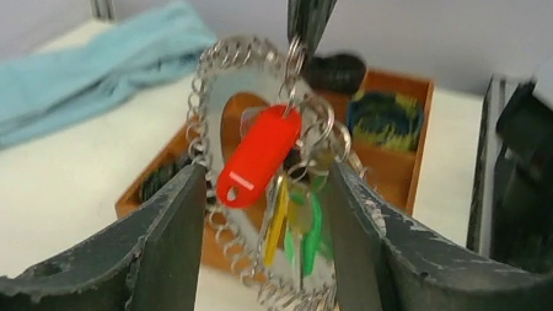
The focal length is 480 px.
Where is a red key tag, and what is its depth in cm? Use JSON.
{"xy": [256, 161], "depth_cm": 19.5}
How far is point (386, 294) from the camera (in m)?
0.07
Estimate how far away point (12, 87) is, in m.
0.61
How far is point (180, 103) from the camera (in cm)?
66.9
